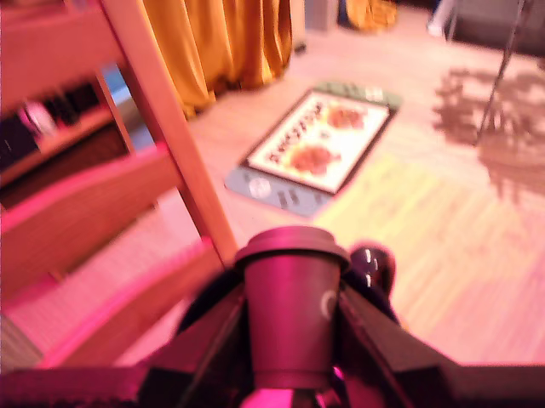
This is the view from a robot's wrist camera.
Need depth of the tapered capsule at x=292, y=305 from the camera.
10.2 centimeters.
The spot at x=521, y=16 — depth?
127.6 centimeters.
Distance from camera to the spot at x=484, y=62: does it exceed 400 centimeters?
No.
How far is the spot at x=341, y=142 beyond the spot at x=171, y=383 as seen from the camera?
150.2 centimeters.
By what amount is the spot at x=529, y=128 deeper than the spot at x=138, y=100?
117.9 centimeters.
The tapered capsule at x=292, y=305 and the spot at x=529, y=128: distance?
178.4 centimeters.
